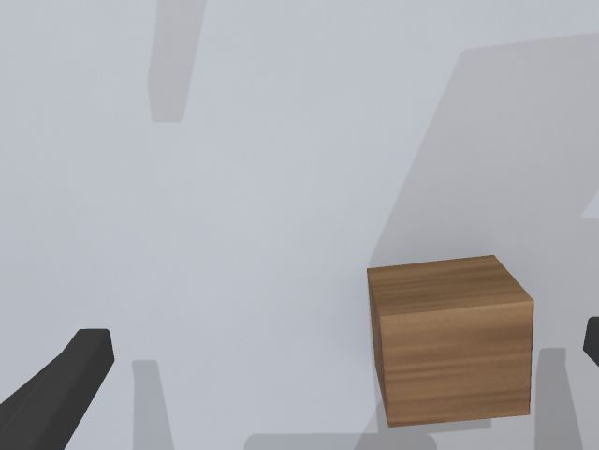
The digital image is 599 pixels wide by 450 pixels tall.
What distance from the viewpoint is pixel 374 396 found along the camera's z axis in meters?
0.145

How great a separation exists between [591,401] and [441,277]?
6.6 cm

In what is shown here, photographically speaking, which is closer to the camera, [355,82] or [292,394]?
[355,82]

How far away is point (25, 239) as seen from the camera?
130 mm

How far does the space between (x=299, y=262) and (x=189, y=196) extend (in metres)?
0.032

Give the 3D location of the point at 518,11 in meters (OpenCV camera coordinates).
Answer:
(0.047, -0.046, 0.111)

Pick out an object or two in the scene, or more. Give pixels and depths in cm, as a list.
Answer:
- block (451,340): 10.9 cm

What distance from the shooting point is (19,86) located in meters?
0.117

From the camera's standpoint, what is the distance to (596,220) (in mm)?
127

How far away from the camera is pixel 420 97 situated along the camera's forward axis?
0.117 meters

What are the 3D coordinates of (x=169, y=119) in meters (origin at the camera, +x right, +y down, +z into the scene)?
(-0.030, -0.024, 0.119)

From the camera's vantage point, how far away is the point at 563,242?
12.9cm

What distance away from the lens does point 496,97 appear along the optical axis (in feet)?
0.384

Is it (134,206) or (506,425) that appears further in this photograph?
(506,425)

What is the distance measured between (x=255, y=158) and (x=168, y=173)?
0.021 metres

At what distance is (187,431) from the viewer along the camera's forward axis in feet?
0.492

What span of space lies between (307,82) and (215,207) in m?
0.037
